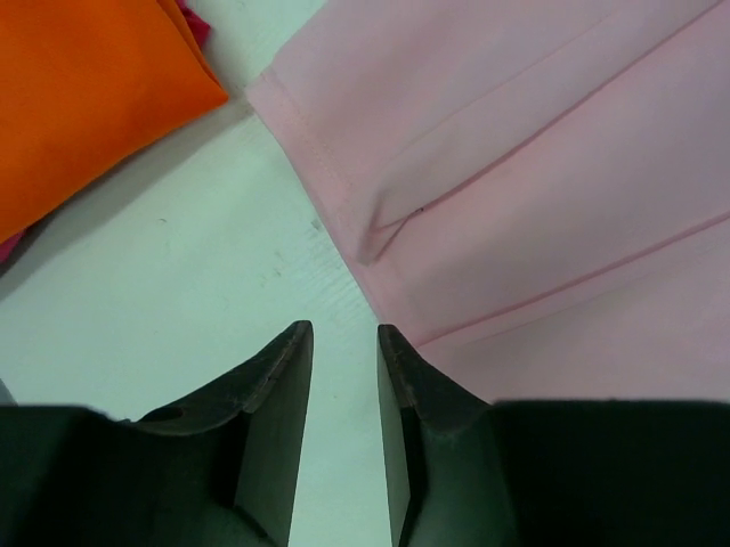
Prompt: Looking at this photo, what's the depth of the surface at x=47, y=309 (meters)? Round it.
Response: Around 0.32 meters.

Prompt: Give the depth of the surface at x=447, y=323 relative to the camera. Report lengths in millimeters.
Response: Around 241 millimeters.

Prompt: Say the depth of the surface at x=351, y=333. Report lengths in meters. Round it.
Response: Around 0.26 meters.

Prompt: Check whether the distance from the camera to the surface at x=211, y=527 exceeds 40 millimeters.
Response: Yes.

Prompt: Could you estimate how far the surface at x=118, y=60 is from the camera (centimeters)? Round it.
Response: Around 21 centimeters.

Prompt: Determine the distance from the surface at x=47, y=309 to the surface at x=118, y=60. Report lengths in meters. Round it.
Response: Around 0.20 meters.

